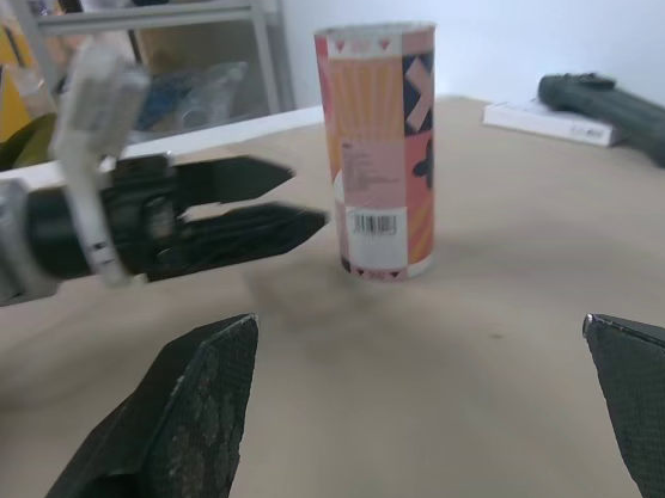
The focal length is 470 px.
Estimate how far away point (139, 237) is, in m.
0.224
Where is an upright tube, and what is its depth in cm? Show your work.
Location: (377, 145)
Opposite edges: (329, 151), (433, 151)
Apparent size = 433 - 329 = 104 px
Physical size ≈ 6.2 cm
Distance from the camera = focal length × physical size / apparent size = 470 × 6.2 / 104 = 28.0 cm
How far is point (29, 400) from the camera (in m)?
0.222
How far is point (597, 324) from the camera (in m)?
0.097
